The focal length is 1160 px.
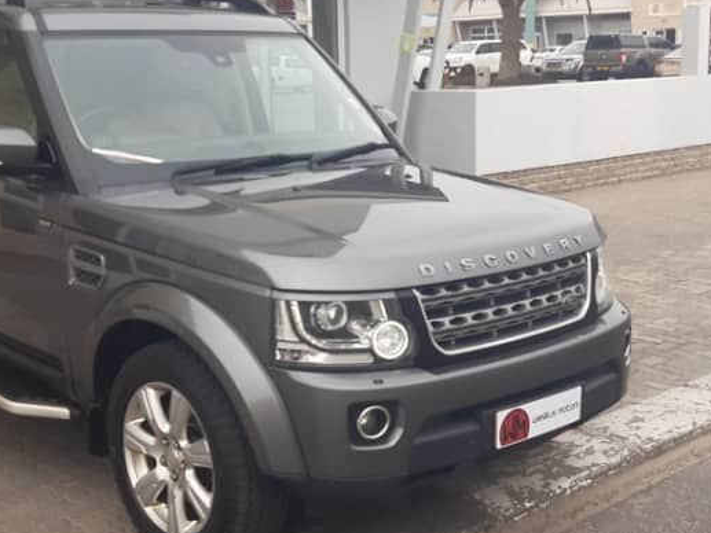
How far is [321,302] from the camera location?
11.5 ft

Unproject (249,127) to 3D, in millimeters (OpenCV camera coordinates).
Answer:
(-433, -571, 4744)

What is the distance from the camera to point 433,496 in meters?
4.56

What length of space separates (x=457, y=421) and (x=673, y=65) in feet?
103

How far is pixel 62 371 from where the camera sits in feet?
14.2

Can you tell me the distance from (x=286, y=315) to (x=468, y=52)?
42265mm

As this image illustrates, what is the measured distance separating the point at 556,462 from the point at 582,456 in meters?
0.14

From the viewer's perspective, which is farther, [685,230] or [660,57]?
[660,57]

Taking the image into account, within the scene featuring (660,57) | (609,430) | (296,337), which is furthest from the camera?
(660,57)

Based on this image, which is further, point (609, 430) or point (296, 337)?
point (609, 430)

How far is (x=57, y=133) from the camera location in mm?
4262

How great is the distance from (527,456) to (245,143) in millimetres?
1794

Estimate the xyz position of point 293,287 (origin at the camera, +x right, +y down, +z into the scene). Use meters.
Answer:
(-0.19, 0.06, 3.48)

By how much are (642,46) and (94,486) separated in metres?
36.9

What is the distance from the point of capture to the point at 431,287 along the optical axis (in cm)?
362

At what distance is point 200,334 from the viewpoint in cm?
361

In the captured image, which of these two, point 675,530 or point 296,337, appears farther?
point 675,530

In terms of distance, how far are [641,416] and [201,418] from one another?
8.55ft

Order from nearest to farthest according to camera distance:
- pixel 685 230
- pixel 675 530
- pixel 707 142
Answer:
pixel 675 530 < pixel 685 230 < pixel 707 142

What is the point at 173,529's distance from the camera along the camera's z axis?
3888mm

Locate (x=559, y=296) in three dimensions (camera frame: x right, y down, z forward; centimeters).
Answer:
(71, 10, 402)

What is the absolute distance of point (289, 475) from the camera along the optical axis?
138 inches

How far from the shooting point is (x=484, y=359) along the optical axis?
374cm
